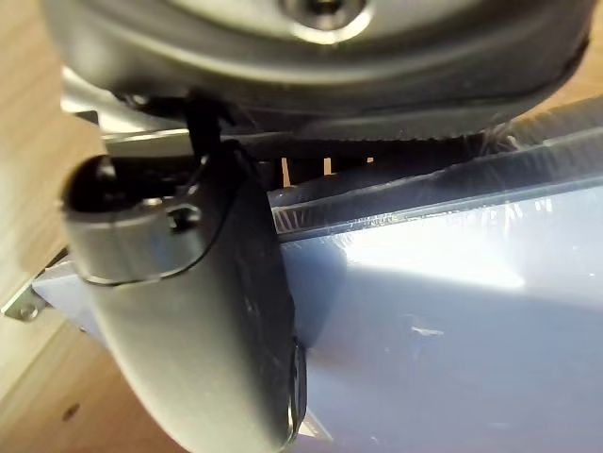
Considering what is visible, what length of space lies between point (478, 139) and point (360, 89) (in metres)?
0.05

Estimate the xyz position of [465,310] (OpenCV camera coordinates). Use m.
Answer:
(0.051, 0.025, 0.092)

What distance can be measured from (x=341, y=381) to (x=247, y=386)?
0.07m

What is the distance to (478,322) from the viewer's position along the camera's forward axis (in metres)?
0.10

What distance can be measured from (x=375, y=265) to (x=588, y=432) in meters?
0.13

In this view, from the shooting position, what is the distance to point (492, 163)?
75 millimetres

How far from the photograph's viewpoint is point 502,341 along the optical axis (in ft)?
0.32

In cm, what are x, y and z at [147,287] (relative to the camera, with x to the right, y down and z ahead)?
(-3.5, 1.2, 6.2)

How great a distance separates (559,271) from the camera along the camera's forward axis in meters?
0.08

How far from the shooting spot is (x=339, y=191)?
0.09m

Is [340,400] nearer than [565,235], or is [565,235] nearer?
[565,235]

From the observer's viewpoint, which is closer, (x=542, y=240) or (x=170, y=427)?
(x=542, y=240)

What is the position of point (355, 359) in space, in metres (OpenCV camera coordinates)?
(0.020, 0.054, 0.122)

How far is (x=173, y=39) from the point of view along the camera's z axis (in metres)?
0.04

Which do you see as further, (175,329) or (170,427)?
(170,427)

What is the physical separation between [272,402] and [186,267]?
0.210 feet

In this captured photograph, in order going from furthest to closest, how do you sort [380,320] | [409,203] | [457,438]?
[457,438] → [380,320] → [409,203]

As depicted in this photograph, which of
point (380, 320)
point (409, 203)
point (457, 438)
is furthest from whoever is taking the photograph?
point (457, 438)

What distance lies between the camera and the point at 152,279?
0.202 ft

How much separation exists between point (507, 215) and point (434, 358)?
2.58 inches

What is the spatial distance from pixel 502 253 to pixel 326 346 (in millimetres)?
76

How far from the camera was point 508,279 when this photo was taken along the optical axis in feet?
0.27

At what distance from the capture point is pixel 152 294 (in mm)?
64
